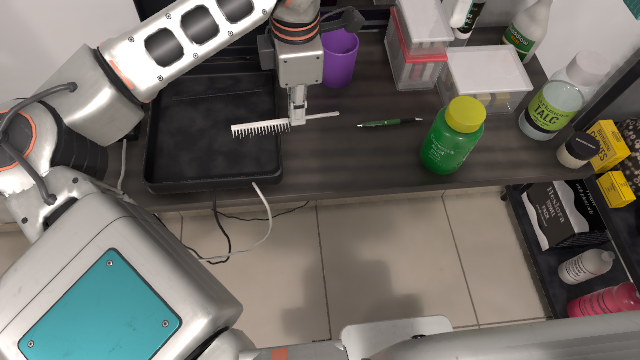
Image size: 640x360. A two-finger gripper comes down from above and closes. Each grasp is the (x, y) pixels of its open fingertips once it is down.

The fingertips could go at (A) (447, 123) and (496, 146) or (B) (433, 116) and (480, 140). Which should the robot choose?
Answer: B

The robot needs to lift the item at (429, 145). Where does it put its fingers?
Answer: [[436, 111], [484, 135]]

